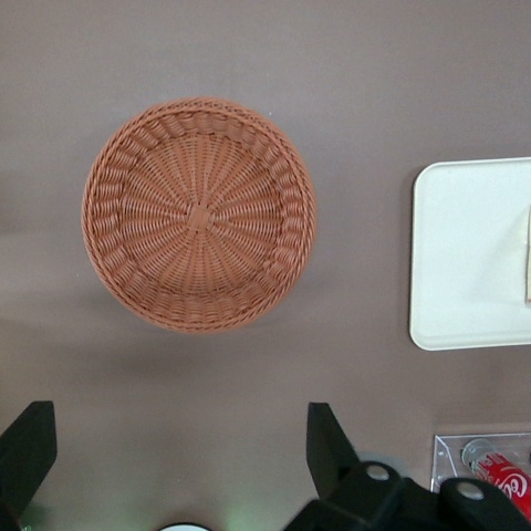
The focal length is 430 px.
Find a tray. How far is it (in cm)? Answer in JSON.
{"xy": [472, 204], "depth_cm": 58.5}
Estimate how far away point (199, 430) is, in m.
0.66
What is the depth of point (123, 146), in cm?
52.6
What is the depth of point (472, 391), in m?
0.64
